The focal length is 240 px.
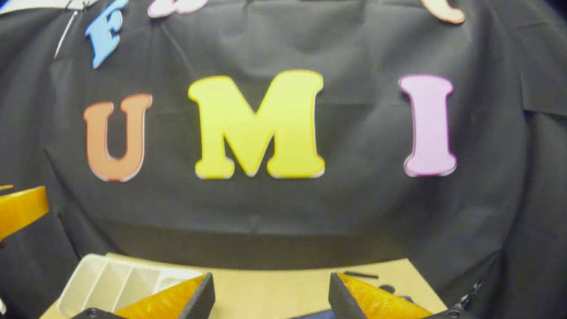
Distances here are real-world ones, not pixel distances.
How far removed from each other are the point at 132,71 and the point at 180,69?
0.191m

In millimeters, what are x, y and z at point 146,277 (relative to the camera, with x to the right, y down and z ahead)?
(-298, 279, 393)

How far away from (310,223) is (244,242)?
207mm

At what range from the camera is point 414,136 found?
549mm

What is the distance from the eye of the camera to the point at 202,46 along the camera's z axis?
57.6cm

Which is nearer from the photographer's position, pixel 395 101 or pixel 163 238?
pixel 395 101

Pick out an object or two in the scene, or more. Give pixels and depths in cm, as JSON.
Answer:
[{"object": "table", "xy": [273, 294], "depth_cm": 55.7}]

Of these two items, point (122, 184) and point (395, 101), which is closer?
point (395, 101)

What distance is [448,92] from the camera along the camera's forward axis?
0.514m

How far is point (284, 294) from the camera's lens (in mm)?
557

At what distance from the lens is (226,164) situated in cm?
62.6

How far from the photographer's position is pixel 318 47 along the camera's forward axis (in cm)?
55.6

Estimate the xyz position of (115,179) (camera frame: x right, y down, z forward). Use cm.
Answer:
(-54.6, 5.0, 63.8)

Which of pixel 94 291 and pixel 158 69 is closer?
pixel 94 291

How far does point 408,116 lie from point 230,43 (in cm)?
50.8

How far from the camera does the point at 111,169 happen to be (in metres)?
0.633

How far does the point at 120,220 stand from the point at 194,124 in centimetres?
47.4

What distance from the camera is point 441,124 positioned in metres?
0.530
